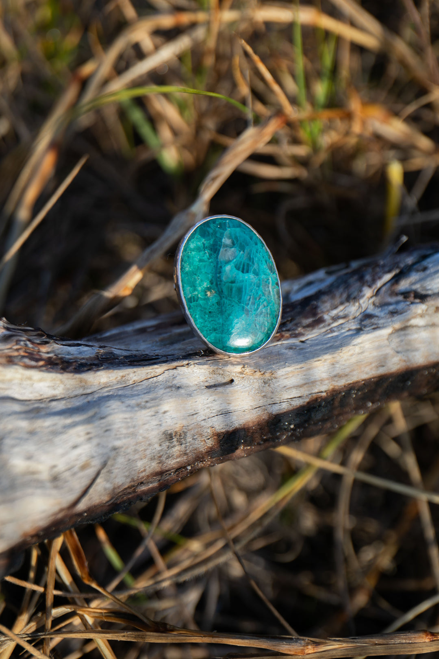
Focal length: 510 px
Query: Estimate the camera's range to the green grass blade at (148, 90). Use a full sentence.
Result: The camera is separated from the green grass blade at (148, 90) by 106 millimeters.
Query: What distance separates the oval gemstone ring at (228, 284) from the camera? Use a full sentence.
Result: Relative to the camera, the oval gemstone ring at (228, 284) sits at a depth of 97 millimeters.
Query: need width of the silver bezel setting
Use a full sentence.
Result: The silver bezel setting has a width of 18 millimeters.
